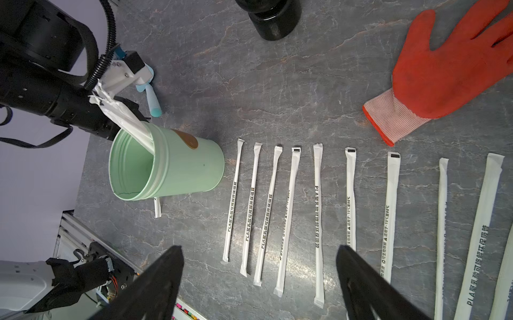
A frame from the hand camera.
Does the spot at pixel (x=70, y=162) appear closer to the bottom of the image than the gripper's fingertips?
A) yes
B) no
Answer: B
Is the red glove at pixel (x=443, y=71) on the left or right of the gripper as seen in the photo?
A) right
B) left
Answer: A
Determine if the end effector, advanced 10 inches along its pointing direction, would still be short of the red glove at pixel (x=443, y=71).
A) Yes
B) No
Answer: B
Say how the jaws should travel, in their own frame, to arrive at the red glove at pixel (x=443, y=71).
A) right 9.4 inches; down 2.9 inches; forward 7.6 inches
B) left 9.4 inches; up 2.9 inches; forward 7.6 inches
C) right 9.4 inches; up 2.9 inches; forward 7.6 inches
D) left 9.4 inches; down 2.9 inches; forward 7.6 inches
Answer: C
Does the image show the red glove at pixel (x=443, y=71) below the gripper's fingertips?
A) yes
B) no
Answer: B
